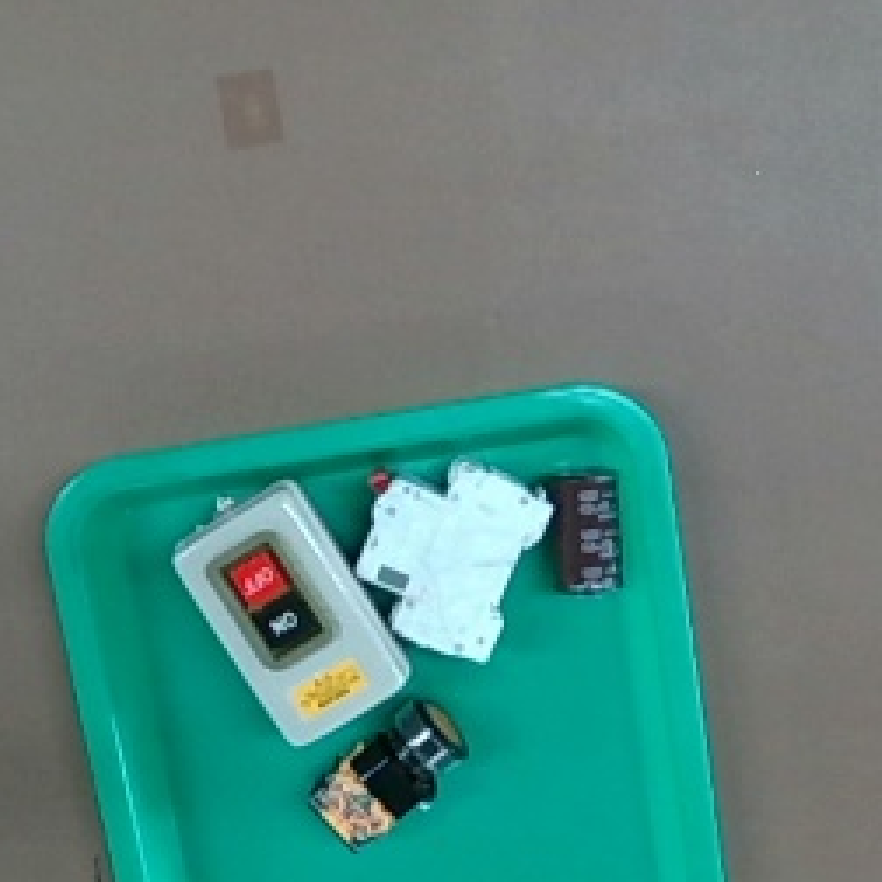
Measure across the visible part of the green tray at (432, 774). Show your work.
True size ≈ 26.5 cm
Opposite edges: (108, 829), (705, 729)
Size in the image = √((705 - 108)² + (829 - 729)²) = 605 px
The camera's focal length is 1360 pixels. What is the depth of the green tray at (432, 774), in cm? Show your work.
Depth = focal length × true size / size in the image = 1360 × 26.5 / 605 = 59.6 cm
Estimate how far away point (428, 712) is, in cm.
59.2
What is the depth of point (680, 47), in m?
0.570
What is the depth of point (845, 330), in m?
0.591
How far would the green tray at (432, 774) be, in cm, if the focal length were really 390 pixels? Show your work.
Depth = focal length × true size / size in the image = 390 × 26.5 / 605 = 17.1 cm
